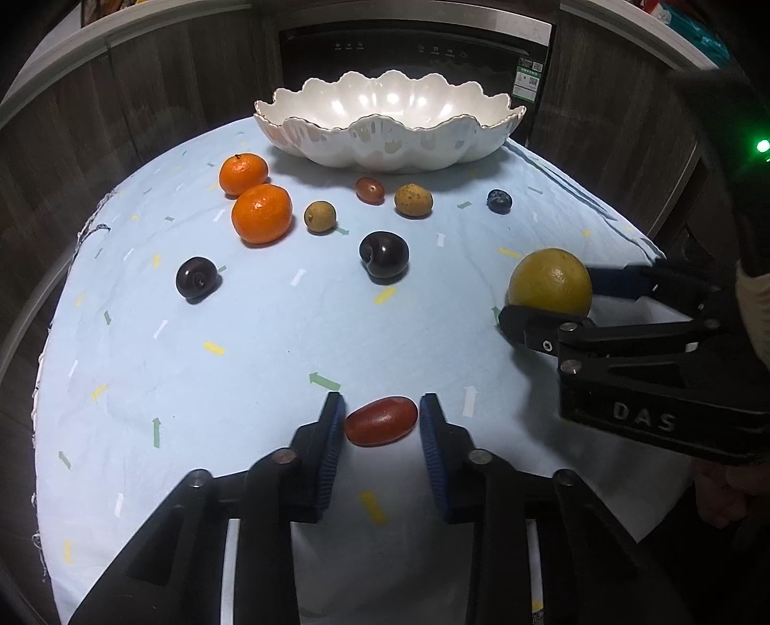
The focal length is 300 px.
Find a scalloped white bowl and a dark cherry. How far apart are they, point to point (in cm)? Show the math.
Scalloped white bowl: at (391, 122), depth: about 16.3 cm
Dark cherry: at (383, 252), depth: about 15.6 cm
Gap across the image: about 9.7 cm
Depth gap = 16.3 - 15.6 = 0.7 cm
Distance = sqrt(gap across the image^2 + depth gap^2) = sqrt(9.7^2 + 0.7^2) = 9.7 cm
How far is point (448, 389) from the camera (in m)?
0.132
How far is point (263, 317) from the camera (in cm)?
15.5
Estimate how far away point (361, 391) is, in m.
0.132
